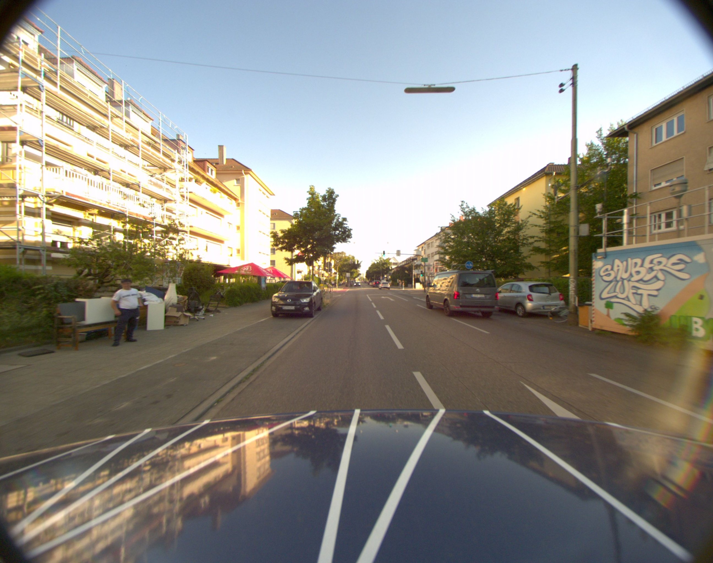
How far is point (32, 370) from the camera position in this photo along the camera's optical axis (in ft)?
15.1

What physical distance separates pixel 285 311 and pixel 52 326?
19.1 feet

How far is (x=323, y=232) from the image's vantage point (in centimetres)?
1315

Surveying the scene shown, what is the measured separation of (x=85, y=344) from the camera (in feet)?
20.1

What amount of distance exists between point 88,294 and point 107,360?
2.43 m

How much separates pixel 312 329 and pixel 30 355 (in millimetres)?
6494

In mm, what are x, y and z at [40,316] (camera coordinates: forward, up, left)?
(5769, -727, 7306)

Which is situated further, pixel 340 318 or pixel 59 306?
pixel 340 318

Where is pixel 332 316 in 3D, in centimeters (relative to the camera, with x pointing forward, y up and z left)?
(1191, -155, 121)

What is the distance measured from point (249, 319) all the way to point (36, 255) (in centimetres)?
868

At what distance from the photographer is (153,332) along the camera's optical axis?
7.48 meters

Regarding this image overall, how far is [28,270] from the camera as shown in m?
9.84

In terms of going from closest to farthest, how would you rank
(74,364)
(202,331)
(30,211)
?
(74,364) → (202,331) → (30,211)

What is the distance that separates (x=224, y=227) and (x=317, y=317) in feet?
69.3

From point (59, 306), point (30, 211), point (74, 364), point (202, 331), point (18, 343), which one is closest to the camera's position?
point (74, 364)

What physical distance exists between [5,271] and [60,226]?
649 cm

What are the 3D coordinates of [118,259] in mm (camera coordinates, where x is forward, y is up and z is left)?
(9340, 925, 8923)

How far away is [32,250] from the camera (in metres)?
8.89

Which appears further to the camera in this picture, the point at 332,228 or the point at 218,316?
the point at 332,228

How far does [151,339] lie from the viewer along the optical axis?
7.04m

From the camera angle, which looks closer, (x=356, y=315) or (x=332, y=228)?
(x=356, y=315)

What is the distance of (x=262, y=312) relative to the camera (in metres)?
12.9

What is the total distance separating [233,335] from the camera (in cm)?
772
